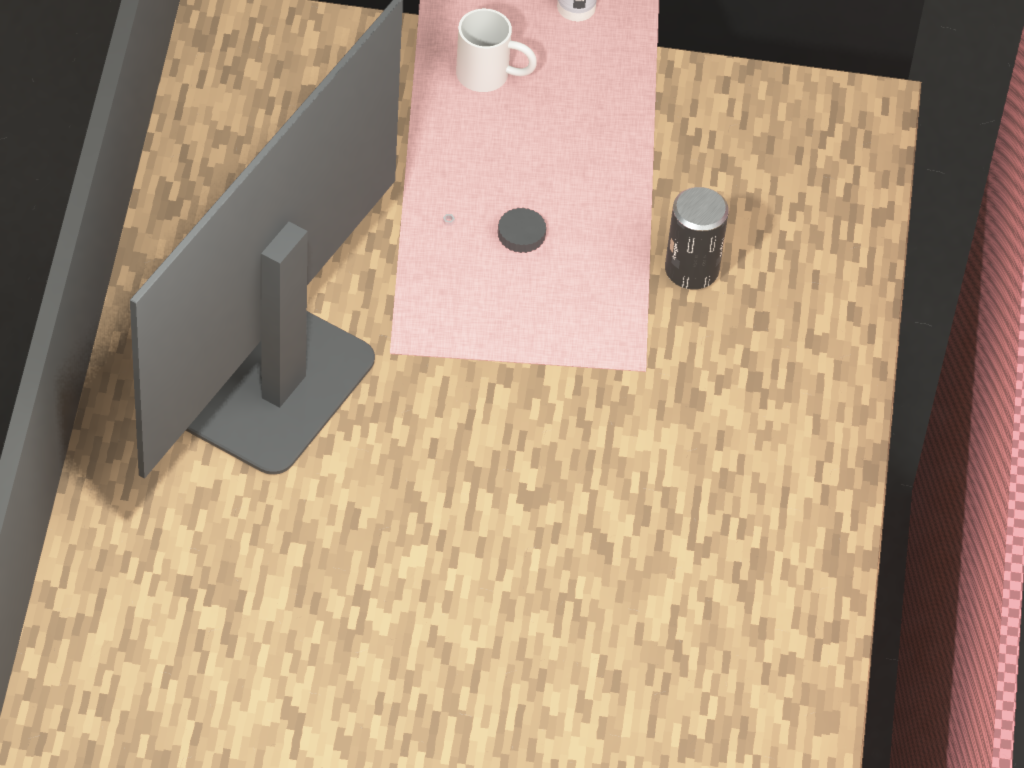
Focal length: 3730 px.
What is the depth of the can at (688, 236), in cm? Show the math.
Physical span ≈ 6.4 cm
Edge pixels: (669, 234), (723, 242)
Apparent span = √((723 - 669)² + (242 - 234)²) = 55 px
Distance from the camera = focal length · physical span / apparent span = 3730 · 6.4 / 55 = 434.0 cm
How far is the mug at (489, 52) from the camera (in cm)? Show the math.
Physical span ≈ 9.8 cm
Edge pixels: (471, 11), (503, 83)
Apparent span = √((503 - 471)² + (83 - 11)²) = 79 px
Distance from the camera = focal length · physical span / apparent span = 3730 · 9.8 / 79 = 462.7 cm
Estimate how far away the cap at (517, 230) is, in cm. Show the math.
Physical span ≈ 5.7 cm
Edge pixels: (498, 230), (545, 230)
Apparent span = 545 - 498 = 47 px
Distance from the camera = focal length · physical span / apparent span = 3730 · 5.7 / 47 = 452.4 cm
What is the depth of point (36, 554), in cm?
416.4
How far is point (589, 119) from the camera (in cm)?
462.1
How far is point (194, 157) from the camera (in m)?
4.55
